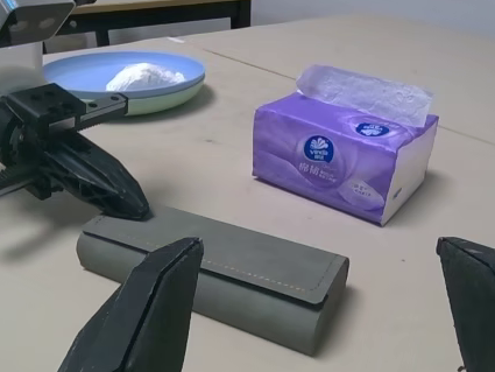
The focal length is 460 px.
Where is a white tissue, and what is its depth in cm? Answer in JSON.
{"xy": [402, 104], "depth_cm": 33.9}
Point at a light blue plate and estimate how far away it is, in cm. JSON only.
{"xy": [84, 75], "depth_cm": 58.5}
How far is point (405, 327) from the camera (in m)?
0.253
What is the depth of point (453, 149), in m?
0.467
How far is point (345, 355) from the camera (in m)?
0.234
